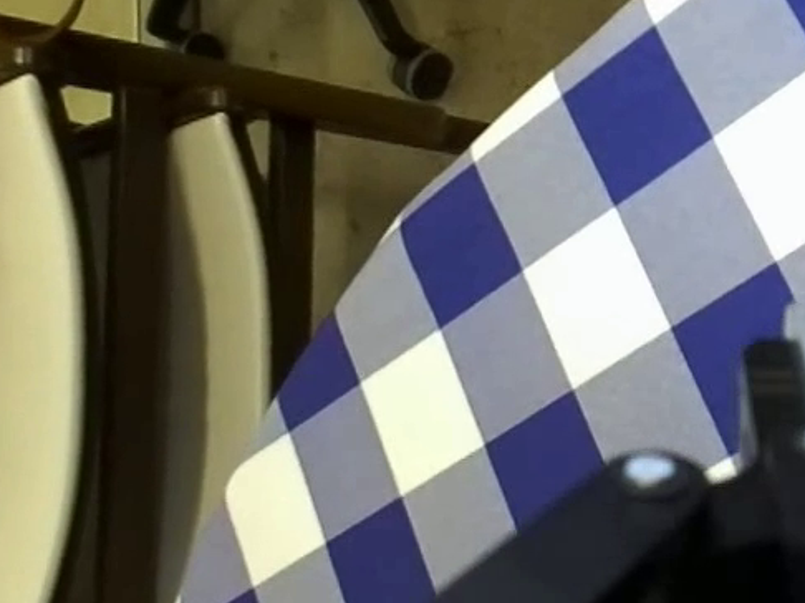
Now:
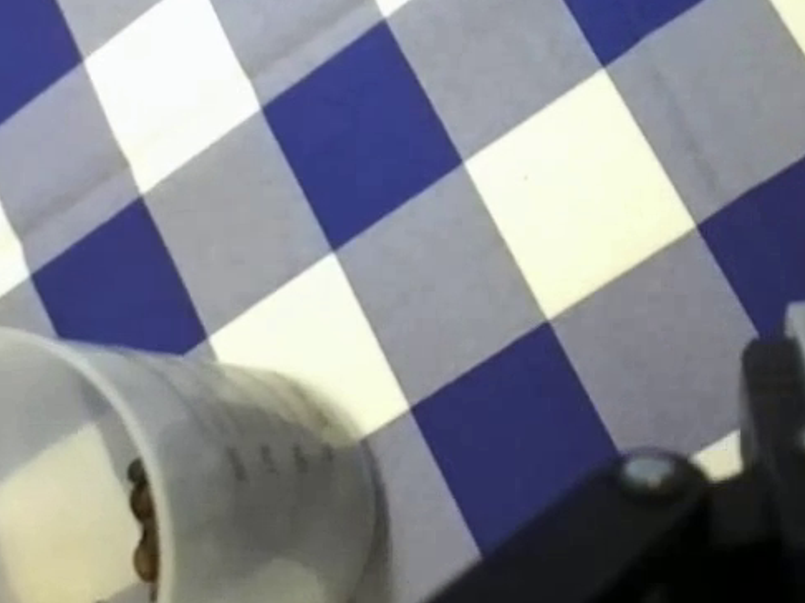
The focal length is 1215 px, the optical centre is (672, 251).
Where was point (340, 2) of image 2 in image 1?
out of view
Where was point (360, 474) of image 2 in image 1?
out of view
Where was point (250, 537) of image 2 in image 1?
out of view
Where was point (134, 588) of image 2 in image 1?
out of view
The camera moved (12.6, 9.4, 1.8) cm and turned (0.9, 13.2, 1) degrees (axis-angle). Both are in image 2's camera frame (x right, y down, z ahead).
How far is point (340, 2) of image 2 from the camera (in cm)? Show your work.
In image 1: out of view, so can't triangulate
Depth ≈ 30.0 cm
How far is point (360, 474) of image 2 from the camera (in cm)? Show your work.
In image 1: out of view, so can't triangulate
Depth ≈ 27.7 cm
